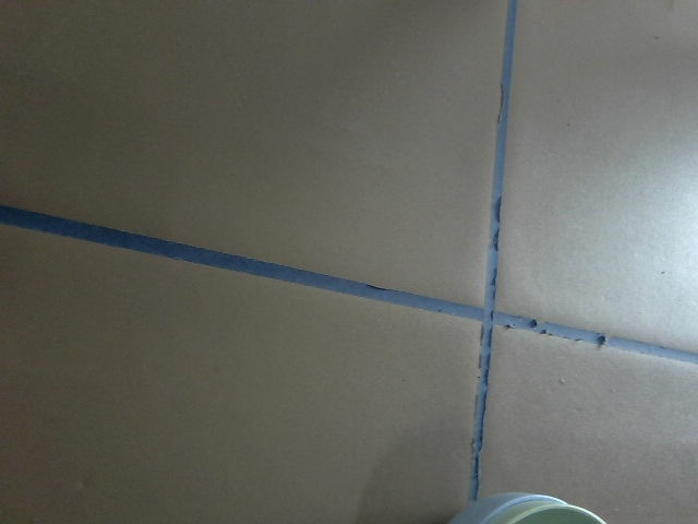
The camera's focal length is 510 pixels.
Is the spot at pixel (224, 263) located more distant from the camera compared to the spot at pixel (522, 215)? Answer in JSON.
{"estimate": false}
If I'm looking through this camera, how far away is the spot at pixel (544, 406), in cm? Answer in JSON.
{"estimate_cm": 40.8}
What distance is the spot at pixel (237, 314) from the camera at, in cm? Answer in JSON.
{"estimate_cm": 31.9}
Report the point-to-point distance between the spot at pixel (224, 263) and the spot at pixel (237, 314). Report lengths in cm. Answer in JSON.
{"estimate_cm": 3.3}
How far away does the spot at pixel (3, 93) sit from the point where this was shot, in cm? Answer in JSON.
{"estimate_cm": 28.1}
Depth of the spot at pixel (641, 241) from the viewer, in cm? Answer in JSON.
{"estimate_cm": 47.5}
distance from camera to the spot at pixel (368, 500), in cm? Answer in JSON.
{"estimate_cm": 34.0}
